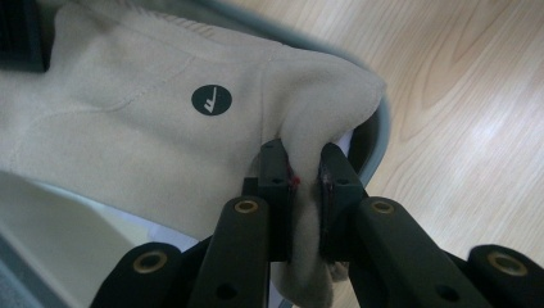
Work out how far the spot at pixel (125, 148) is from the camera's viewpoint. Around 4.4 inches
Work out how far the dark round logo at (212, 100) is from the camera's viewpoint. Around 4.8 inches
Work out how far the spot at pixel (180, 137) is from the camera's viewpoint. Around 4.5 inches
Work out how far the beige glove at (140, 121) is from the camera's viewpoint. Around 4.7 inches
